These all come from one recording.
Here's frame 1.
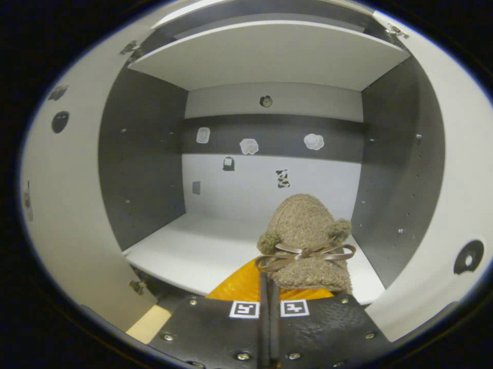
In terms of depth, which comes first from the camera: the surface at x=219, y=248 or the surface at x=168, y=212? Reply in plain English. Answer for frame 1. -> Between the surface at x=219, y=248 and the surface at x=168, y=212, the one closer to the camera is the surface at x=219, y=248.
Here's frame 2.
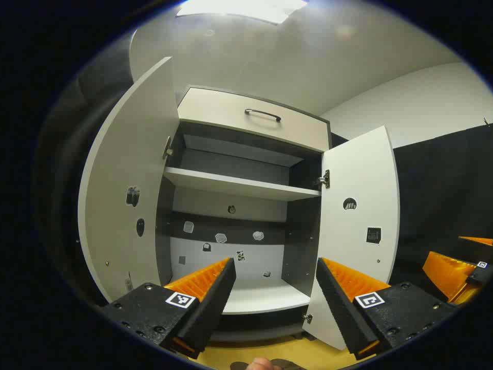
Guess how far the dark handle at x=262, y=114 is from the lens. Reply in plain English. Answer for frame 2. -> The photo places the dark handle at x=262, y=114 at a depth of 19.2 in.
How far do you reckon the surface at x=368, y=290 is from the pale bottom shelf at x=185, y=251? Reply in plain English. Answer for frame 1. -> The actual distance between the surface at x=368, y=290 and the pale bottom shelf at x=185, y=251 is close to 14.0 in.
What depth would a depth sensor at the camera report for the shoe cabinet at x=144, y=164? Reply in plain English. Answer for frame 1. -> Looking through the camera, the shoe cabinet at x=144, y=164 is about 12.7 in away.
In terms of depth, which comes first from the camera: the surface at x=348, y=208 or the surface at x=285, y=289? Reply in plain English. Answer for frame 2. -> Weighing the surface at x=348, y=208 against the surface at x=285, y=289 for camera distance, the nearer is the surface at x=348, y=208.
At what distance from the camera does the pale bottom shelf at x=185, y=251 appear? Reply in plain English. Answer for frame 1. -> Looking through the camera, the pale bottom shelf at x=185, y=251 is about 11.8 in away.
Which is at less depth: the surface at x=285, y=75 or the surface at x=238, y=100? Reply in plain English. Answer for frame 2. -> Checking the surface at x=285, y=75 against the surface at x=238, y=100, the one with less depth is the surface at x=238, y=100.
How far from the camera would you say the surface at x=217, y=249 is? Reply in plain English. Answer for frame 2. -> The range from the camera to the surface at x=217, y=249 is 25.0 in.
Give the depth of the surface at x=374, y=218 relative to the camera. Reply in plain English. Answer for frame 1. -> The surface at x=374, y=218 appears at a camera distance of 10.2 in.
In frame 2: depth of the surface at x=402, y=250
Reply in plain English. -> The surface at x=402, y=250 lies at roughly 19.6 in from the camera.
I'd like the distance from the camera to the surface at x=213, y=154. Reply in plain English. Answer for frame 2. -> Measured from the camera, the surface at x=213, y=154 is 28.4 in away.
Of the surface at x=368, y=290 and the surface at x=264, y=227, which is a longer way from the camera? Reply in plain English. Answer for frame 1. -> Between the surface at x=264, y=227 and the surface at x=368, y=290, the one that lies farther from the camera is the surface at x=264, y=227.
